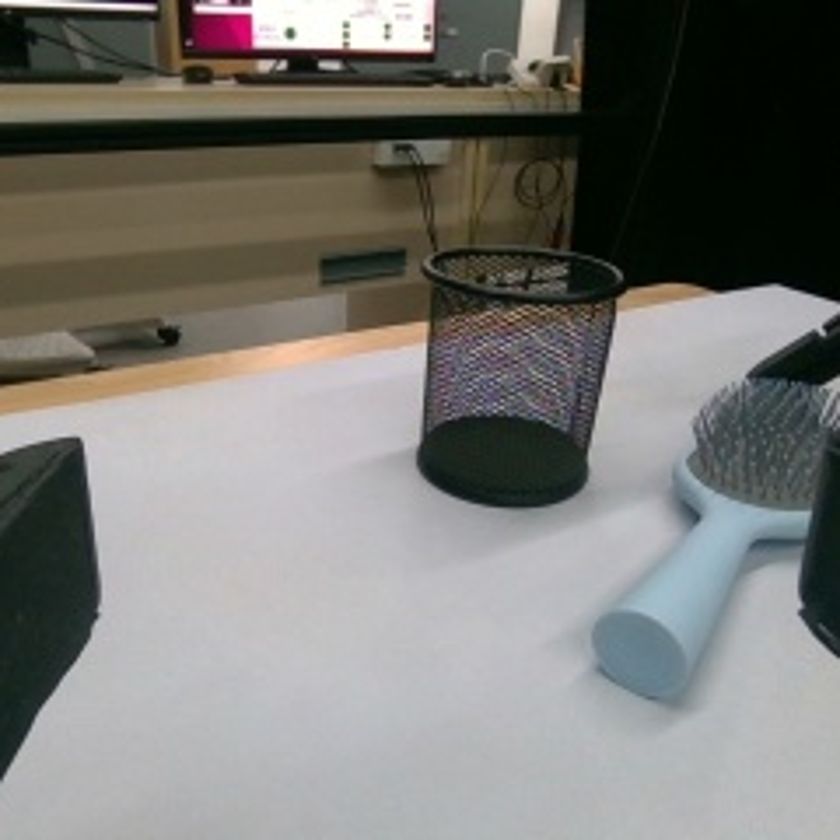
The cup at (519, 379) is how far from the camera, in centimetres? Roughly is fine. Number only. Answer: 32
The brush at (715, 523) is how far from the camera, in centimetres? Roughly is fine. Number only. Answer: 29
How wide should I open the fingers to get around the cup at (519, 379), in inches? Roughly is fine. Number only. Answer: 3
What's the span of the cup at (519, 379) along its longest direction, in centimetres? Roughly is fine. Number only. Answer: 13
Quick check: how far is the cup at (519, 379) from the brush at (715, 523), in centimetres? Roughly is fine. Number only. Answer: 9
